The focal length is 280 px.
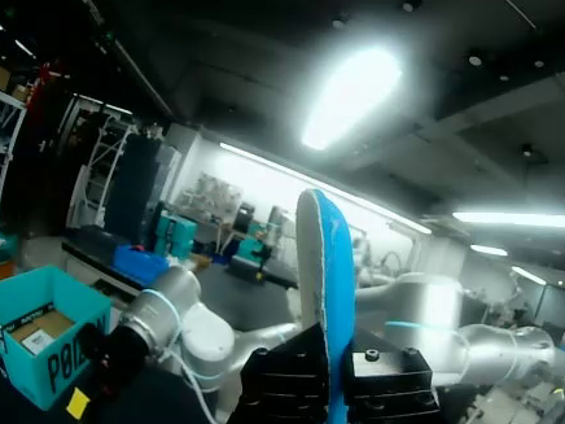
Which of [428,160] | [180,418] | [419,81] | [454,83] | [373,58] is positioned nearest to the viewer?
[180,418]

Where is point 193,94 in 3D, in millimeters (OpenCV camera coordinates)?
(-2060, -2583, 5473)

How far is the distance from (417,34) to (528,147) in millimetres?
2200

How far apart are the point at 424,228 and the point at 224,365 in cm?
666.1

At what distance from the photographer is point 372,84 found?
2249mm

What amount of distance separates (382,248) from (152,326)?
21.129 ft

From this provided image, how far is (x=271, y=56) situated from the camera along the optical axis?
10.575 feet

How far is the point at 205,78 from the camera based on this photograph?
464.2cm

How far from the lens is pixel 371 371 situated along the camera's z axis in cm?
7.1

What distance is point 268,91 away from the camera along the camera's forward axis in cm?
432.0

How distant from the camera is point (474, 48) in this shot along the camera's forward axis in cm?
162.3

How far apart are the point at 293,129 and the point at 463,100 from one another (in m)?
3.763

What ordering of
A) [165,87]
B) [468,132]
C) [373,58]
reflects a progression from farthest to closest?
[165,87] > [468,132] > [373,58]

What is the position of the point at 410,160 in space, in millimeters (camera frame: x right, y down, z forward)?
(2300, -984, 4568)

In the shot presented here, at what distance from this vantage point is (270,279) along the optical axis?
2626mm

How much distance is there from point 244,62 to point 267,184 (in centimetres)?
329.6

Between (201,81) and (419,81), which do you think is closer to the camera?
(419,81)

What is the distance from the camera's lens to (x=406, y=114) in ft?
9.982

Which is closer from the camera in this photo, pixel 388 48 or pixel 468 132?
pixel 388 48

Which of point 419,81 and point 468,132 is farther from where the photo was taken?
point 468,132

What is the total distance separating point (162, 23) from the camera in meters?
2.886

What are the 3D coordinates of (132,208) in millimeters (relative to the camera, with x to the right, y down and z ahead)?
(-1056, -41, 1712)

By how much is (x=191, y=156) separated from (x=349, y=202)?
404.9 centimetres
